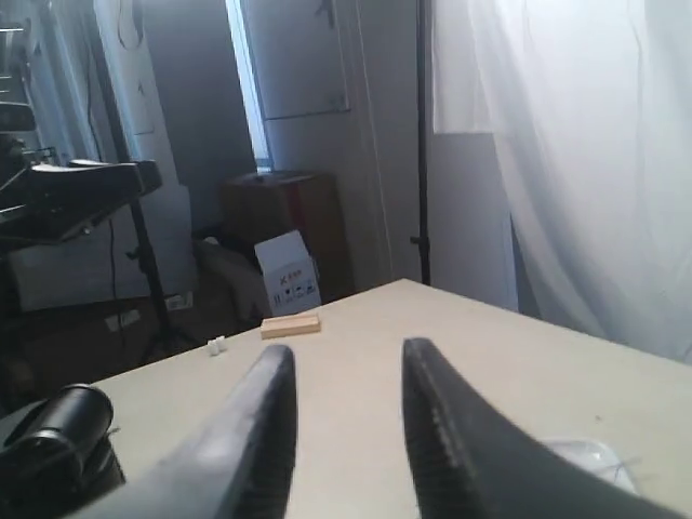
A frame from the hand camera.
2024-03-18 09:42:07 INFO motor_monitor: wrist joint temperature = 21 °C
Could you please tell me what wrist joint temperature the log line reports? The log line reports a wrist joint temperature of 21 °C.
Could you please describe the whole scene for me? Two dark, out-of-focus gripper fingers reach up in front of a mostly empty, light-coloured table, which has a small wooden block near its far edge and a white item on the right. Dark mechanical equipment is on the left, with a white box and a larger brown box beyond the table. Pale curtains and dark upright poles stand around the dimly lit area.
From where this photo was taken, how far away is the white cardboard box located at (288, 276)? Roughly 77.6 inches.
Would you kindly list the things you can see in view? I can see gripper fingers, a table, a small wooden block, a white item on the table, boxes, dark poles, white curtains and dark equipment.
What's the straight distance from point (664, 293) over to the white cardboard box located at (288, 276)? It's about 51.2 inches.
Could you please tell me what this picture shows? It shows a light-coloured tabletop seen past two dark, blurry gripper fingers, with dark equipment on the left, and boxes and white curtains in the background.
